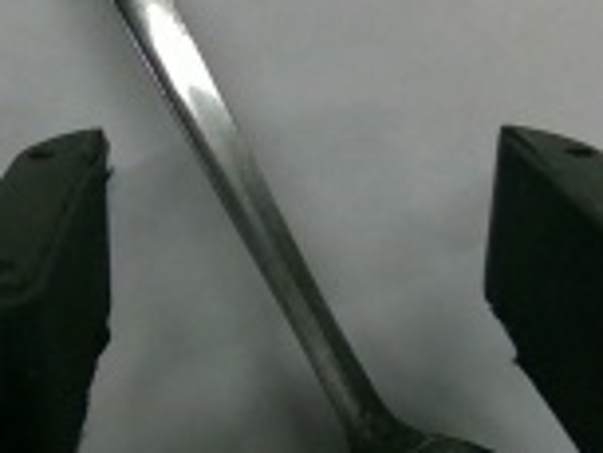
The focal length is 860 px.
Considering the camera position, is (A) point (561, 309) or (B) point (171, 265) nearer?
(A) point (561, 309)

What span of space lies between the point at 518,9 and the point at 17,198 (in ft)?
0.257

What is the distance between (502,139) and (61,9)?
0.205ft

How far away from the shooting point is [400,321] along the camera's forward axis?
123mm

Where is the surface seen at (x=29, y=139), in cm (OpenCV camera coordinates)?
(-3.8, -1.2, 11.5)

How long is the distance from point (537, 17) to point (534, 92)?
11mm

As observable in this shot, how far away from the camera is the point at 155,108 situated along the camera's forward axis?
0.117m

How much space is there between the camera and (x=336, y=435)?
122 millimetres

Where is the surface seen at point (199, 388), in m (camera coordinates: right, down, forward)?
(-0.014, 0.022, 0.119)

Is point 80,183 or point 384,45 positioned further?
point 384,45

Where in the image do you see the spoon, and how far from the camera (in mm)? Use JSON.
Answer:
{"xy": [246, 194], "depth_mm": 119}

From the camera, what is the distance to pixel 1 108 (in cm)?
11.4

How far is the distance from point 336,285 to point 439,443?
34 millimetres

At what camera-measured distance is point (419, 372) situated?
12.3 cm

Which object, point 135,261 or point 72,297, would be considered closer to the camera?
point 72,297

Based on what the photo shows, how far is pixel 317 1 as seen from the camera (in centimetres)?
12.0

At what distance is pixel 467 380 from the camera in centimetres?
12.4

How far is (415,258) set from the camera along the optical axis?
123 mm
